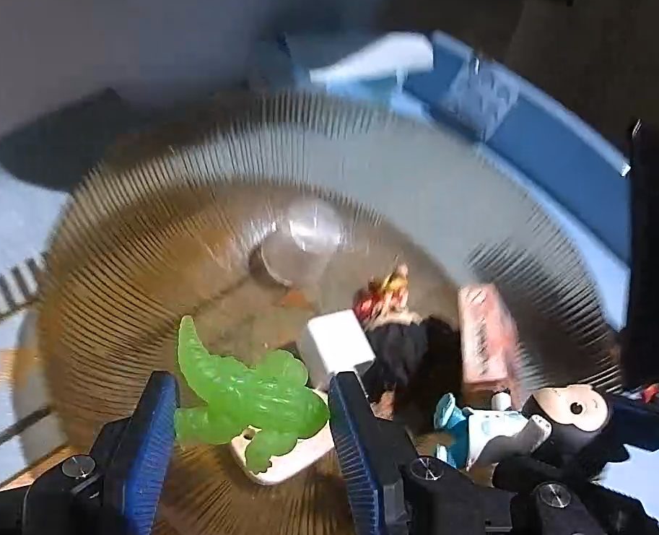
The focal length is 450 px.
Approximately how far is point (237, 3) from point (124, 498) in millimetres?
356

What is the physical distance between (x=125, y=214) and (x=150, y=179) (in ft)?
0.077

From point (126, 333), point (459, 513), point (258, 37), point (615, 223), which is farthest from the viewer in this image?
point (615, 223)

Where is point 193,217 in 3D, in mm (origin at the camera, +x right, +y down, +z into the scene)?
(-74, -28, 235)

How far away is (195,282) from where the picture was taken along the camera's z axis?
229mm

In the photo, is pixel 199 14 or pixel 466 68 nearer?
pixel 199 14

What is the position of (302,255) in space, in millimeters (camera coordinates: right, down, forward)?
(-14, -6, 235)

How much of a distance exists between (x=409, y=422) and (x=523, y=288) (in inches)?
4.43

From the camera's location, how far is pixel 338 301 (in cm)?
25.7

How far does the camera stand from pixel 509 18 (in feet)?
2.796

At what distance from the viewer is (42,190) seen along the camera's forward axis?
0.802ft

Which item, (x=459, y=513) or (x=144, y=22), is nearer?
(x=459, y=513)

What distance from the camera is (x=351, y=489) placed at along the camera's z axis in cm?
9.1

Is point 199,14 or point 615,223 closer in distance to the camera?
point 199,14

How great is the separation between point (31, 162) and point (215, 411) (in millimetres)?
240

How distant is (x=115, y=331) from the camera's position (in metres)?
0.175

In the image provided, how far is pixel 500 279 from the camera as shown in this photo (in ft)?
0.911

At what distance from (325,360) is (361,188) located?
0.140m

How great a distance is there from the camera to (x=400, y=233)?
309 mm

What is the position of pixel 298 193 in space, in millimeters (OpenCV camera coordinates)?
(-19, -47, 283)

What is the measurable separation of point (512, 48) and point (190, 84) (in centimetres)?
99.9

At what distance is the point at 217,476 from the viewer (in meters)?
0.164

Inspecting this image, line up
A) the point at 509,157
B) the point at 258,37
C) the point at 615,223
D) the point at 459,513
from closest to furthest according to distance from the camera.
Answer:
the point at 459,513 → the point at 258,37 → the point at 615,223 → the point at 509,157
